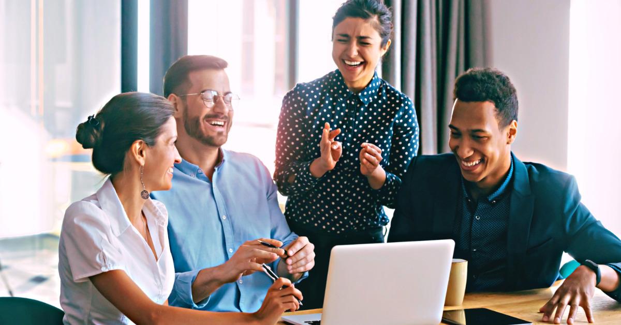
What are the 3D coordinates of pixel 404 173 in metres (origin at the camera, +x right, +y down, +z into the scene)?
(0.35, 0.04, 2.25)

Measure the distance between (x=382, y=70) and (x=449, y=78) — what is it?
1.55 feet

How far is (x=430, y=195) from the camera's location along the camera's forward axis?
6.73ft

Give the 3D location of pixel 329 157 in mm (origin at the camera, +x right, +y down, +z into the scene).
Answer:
(67, -18, 2092)

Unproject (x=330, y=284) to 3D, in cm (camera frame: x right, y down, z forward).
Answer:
(4, 27, 136)

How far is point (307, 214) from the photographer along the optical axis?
2.33 metres

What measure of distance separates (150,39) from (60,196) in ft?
2.79

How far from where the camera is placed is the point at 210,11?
10.7 ft

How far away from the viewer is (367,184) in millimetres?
2301

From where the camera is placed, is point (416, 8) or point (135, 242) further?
point (416, 8)

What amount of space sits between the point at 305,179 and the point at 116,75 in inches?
50.0

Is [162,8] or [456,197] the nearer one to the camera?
[456,197]

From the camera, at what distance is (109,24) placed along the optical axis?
2.90m

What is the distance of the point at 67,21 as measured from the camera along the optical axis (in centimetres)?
278

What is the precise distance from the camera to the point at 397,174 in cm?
235

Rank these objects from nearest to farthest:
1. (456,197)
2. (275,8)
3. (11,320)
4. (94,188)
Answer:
(11,320) → (456,197) → (94,188) → (275,8)

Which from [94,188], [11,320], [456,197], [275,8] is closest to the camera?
[11,320]

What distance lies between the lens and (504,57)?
3902 mm

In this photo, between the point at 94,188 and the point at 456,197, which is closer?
the point at 456,197

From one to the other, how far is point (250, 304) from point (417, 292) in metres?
0.68

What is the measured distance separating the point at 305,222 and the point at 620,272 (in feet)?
3.58

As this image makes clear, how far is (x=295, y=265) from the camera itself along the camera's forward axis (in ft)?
5.75

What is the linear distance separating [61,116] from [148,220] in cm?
135
